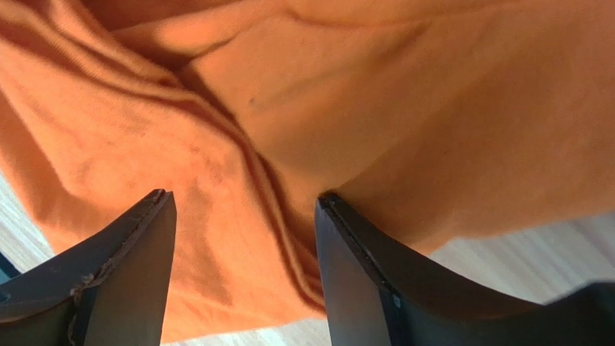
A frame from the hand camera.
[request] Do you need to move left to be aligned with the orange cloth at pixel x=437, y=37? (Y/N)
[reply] N
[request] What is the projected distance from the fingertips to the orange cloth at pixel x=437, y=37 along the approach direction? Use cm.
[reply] 0.6
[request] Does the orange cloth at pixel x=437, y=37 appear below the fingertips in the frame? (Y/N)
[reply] N
